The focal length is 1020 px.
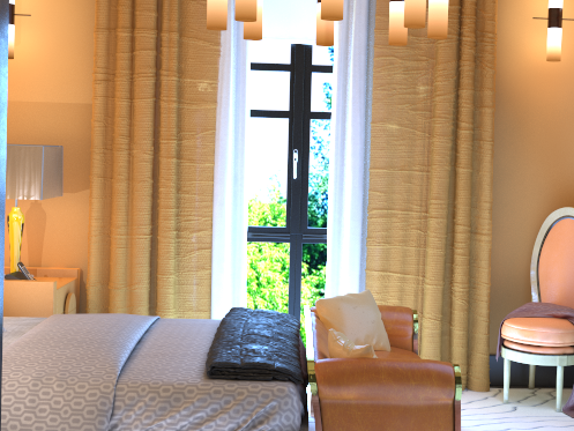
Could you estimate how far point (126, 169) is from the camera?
615cm

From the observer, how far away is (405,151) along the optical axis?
620 centimetres

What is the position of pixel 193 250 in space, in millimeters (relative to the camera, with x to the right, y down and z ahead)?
(-559, 207, 6245)

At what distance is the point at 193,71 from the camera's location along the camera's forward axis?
6.16m

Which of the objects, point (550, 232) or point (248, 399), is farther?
point (550, 232)

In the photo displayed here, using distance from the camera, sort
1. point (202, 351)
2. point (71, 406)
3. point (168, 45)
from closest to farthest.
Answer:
point (71, 406)
point (202, 351)
point (168, 45)

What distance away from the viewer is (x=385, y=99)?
616 centimetres

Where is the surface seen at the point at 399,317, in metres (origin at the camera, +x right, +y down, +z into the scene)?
(0.60, 0.55, 5.50)

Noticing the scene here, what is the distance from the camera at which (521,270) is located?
6.38 m

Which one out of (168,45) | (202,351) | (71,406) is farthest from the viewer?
(168,45)

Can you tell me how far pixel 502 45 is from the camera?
6.29 meters

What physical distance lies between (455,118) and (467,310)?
1.17 m

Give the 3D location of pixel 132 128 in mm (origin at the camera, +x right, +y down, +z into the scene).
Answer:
(-915, -517, 6169)

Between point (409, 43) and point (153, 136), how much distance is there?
164 cm

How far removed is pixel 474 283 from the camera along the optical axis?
6229 mm

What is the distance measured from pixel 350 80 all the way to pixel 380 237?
3.19ft

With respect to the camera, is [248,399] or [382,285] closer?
[248,399]

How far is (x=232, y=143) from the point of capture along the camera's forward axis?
6.25 metres

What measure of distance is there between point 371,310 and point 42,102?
246 centimetres

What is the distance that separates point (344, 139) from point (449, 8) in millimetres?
1012

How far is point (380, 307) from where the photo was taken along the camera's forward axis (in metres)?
5.53

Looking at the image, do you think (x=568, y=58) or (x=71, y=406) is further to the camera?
(x=568, y=58)

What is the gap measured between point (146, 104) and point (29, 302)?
4.33ft
